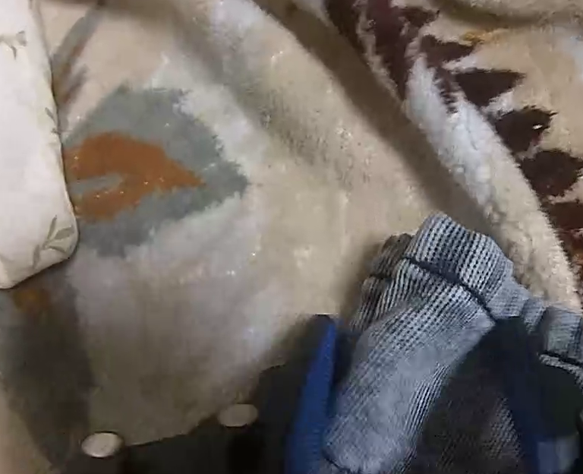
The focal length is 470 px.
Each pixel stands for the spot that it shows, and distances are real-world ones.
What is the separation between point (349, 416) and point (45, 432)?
10.2cm

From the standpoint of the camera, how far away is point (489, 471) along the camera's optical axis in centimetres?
9.7

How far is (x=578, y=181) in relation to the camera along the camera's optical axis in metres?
0.114

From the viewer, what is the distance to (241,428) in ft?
0.272

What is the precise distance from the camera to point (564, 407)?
0.072 m

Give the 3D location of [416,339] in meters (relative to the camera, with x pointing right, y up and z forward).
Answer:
(0.029, -0.025, 0.108)

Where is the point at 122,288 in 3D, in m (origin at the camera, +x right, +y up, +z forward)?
(-0.052, -0.016, 0.135)

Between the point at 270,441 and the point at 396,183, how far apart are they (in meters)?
0.078

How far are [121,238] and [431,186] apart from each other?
0.094 metres

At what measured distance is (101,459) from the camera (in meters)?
0.075

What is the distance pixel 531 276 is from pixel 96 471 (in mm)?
111

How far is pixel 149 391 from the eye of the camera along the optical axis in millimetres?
130

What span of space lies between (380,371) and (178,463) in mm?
55

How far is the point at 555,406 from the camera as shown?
73mm

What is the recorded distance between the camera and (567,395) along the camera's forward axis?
2.95 inches

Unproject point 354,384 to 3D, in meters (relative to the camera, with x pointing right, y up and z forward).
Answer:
(0.014, -0.035, 0.107)

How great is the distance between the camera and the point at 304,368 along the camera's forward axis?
100 millimetres
